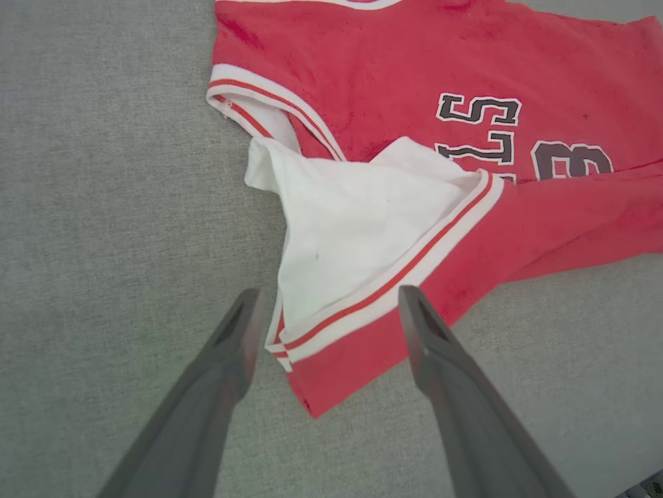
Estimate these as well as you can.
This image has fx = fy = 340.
sensor-to-striped sleeve hem located at (379, 290) distance: 16.7 cm
closer to viewer the spot at pixel (10, 367) vs the spot at pixel (560, 214): The spot at pixel (10, 367)
the spot at pixel (150, 195) camera range: 18.2 cm
